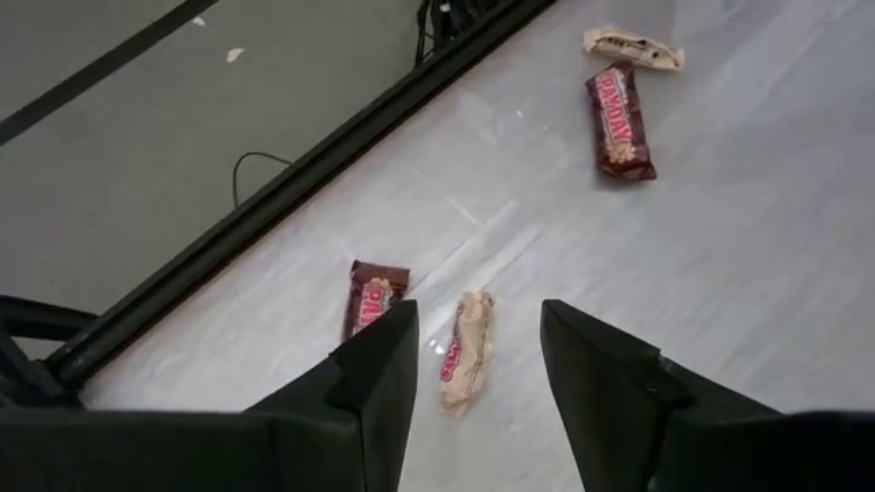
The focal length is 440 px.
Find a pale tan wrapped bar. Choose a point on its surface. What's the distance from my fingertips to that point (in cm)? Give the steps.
Where the fingertips would meet: at (482, 328), depth ~ 11.0 cm
Pale tan wrapped bar: at (466, 350), depth ~ 27.9 cm
Forward = object depth - fingertip depth = 27.9 - 11.0 = 16.9 cm
Right of the fingertips ~ 0.6 cm
Down from the fingertips ~ 4.3 cm
Distance = sqrt(forward**2 + right**2 + down**2) = sqrt(16.9**2 + 0.6**2 + 4.3**2) = 17.4 cm
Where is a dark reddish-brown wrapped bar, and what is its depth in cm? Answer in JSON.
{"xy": [369, 295], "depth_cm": 28.9}
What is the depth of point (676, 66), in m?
0.35
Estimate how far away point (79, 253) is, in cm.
108.8
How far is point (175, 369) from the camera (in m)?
0.29
